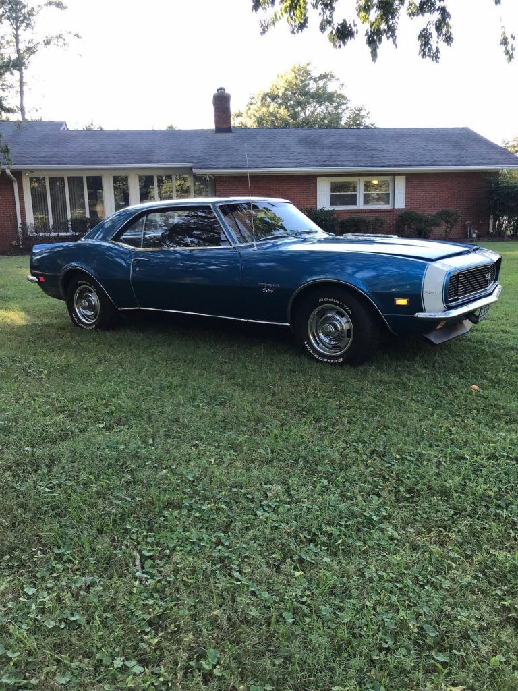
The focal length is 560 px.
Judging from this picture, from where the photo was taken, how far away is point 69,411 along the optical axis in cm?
426

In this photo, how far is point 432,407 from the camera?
14.0 feet

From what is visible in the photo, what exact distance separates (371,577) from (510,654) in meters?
0.60

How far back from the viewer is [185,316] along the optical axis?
236 inches

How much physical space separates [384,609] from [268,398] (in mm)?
2334

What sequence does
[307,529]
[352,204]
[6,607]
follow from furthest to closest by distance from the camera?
[352,204], [307,529], [6,607]

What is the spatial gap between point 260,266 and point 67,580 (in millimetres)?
3448

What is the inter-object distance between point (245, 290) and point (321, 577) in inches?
131

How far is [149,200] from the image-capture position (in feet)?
67.3

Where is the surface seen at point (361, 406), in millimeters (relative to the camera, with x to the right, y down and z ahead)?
(786, 466, 4297)

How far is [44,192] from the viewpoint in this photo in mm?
19859

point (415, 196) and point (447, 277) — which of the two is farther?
point (415, 196)

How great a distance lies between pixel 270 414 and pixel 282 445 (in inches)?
20.8

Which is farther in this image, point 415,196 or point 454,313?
point 415,196

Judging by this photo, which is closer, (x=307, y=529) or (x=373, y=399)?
(x=307, y=529)

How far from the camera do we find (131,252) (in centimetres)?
614

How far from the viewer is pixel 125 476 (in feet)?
10.8

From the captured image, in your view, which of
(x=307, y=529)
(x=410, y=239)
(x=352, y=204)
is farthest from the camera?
(x=352, y=204)

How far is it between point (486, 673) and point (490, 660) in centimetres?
6

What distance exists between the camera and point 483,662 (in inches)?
81.0

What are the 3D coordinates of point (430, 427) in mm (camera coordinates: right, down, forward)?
(1199, 572, 3928)

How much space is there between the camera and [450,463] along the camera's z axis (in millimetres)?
3428

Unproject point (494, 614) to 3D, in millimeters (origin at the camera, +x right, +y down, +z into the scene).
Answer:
(946, 1082, 2264)
